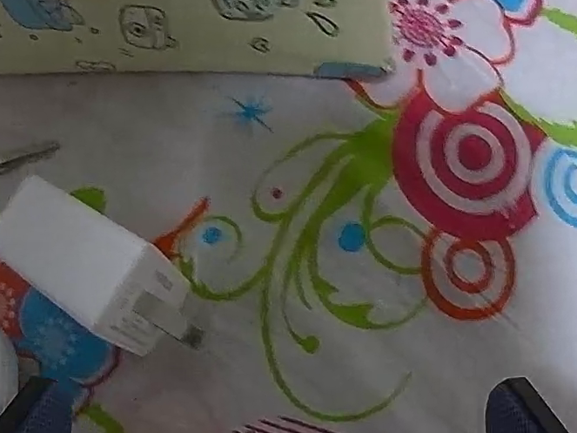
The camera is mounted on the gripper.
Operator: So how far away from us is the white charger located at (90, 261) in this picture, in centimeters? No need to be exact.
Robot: Roughly 13cm.
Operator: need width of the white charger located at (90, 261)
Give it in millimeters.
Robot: Best guess: 25mm.
